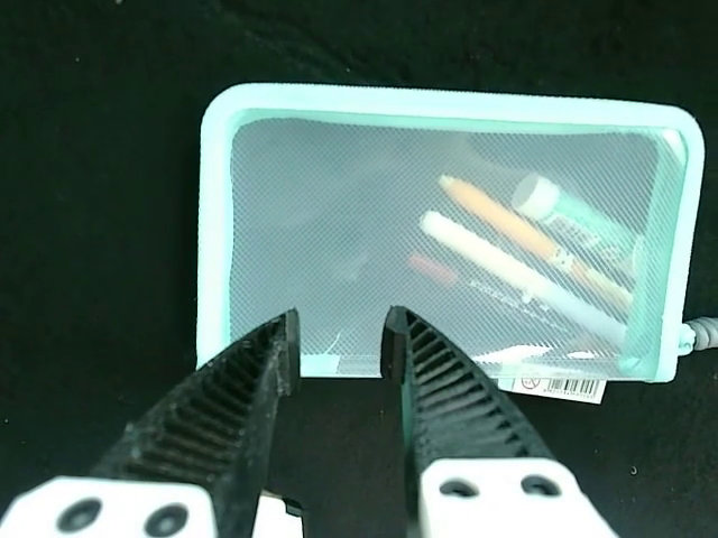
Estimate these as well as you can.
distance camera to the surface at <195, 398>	10 cm
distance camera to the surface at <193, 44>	28 cm
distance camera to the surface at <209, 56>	28 cm
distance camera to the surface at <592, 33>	24 cm
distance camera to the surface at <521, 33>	25 cm
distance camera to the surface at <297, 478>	26 cm
